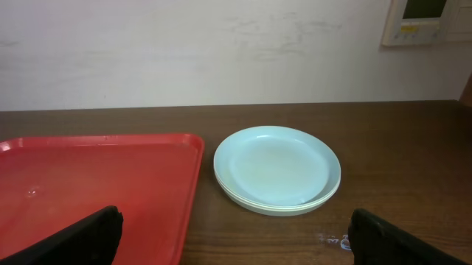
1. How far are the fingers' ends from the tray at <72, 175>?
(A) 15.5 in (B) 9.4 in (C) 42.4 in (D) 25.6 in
(A)
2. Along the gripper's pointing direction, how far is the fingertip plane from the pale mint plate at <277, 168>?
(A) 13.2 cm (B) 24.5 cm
(B)
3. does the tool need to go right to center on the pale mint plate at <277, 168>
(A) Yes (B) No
(A)
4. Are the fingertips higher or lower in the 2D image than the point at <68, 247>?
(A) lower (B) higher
(B)
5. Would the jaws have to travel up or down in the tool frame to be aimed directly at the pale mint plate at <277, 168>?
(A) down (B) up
(A)
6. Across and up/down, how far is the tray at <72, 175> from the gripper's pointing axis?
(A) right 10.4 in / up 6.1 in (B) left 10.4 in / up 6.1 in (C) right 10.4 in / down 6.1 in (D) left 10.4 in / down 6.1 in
(D)
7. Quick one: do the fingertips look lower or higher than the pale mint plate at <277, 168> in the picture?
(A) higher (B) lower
(B)
